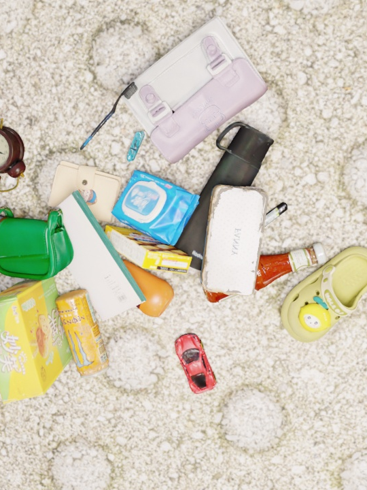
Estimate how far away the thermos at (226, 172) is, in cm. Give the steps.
Edges: (260, 131), (190, 266)
Real size across the view: about 24.8 cm
Size in the image = sqrt((260 - 190)^2 + (266 - 131)^2) = 152 px
Focal length: about 620 px
Depth = focal length * real size / size in the image = 620 * 24.8 / 152 = 101.2 cm
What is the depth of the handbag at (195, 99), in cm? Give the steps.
Edges: (144, 130), (245, 52)
Real size across the view: about 20.3 cm
Size in the image = sqrt((245 - 144)^2 + (130 - 52)^2) = 128 px
Depth = focal length * real size / size in the image = 620 * 20.3 / 128 = 98.3 cm
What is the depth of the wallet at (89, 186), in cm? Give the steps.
Edges: (53, 180), (116, 201)
Real size across the view: about 11.5 cm
Size in the image = sqrt((116 - 53)^2 + (201 - 180)^2) = 66 px
Depth = focal length * real size / size in the image = 620 * 11.5 / 66 = 108.0 cm
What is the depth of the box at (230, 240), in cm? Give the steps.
Edges: (242, 186), (227, 295)
Real size across the view: about 17.1 cm
Size in the image = sqrt((242 - 227)^2 + (295 - 186)^2) = 110 px
Depth = focal length * real size / size in the image = 620 * 17.1 / 110 = 96.4 cm
